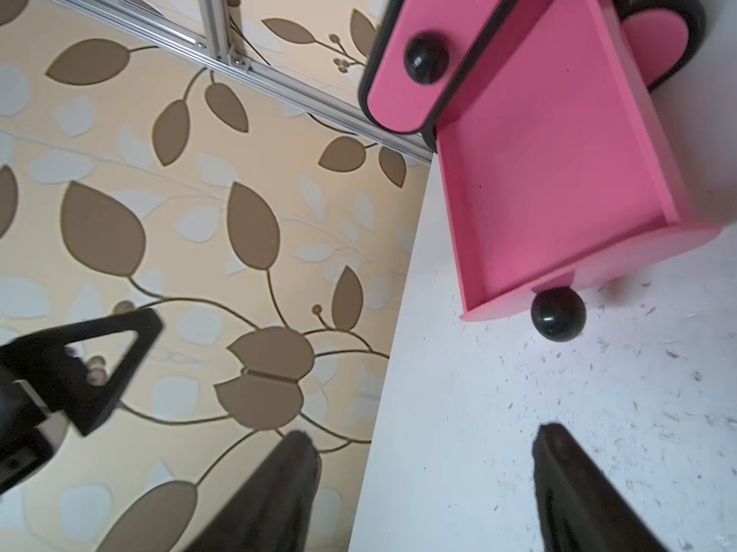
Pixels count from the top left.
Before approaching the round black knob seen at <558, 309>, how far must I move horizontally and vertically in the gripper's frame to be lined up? Shift 7.8 cm right and 3.2 cm down.
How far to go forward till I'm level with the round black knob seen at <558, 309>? The round black knob seen at <558, 309>: 10.5 cm.
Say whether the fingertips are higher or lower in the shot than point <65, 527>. The fingertips are higher in the shot.
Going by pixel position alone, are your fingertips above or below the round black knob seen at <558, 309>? The fingertips appear below the round black knob seen at <558, 309> in the photo.
